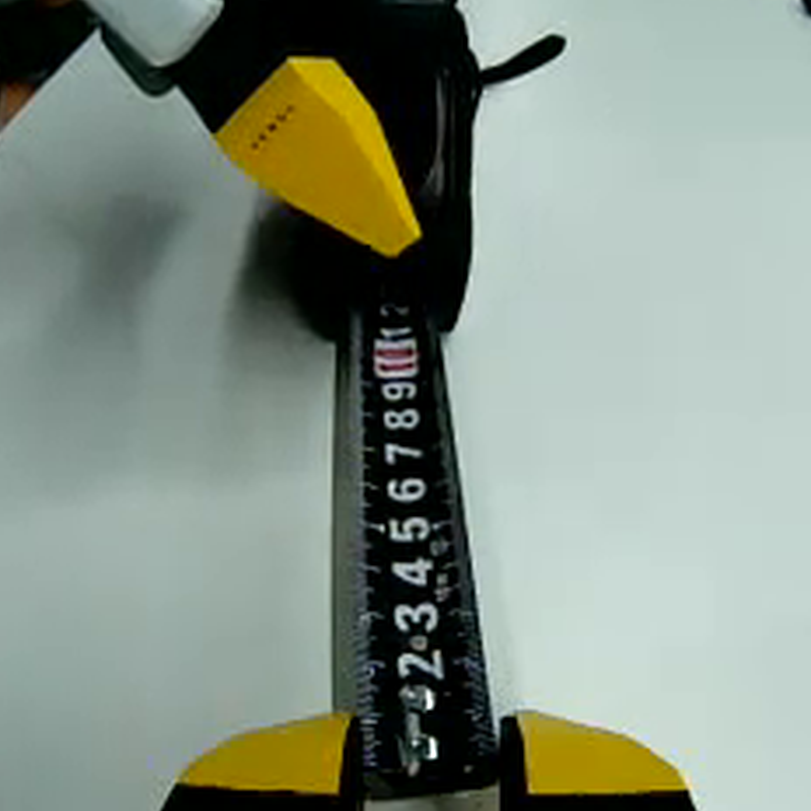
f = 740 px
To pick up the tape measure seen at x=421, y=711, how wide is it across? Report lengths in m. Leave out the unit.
0.025
